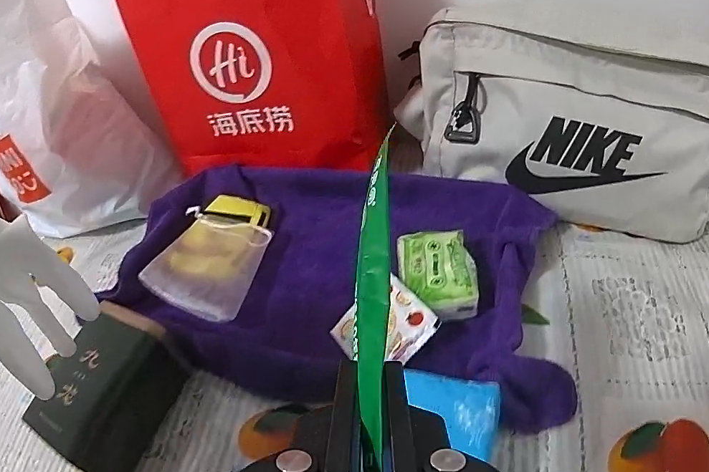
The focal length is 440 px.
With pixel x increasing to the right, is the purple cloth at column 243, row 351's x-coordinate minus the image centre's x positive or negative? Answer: negative
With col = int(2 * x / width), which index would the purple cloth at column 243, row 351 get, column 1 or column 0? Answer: column 0
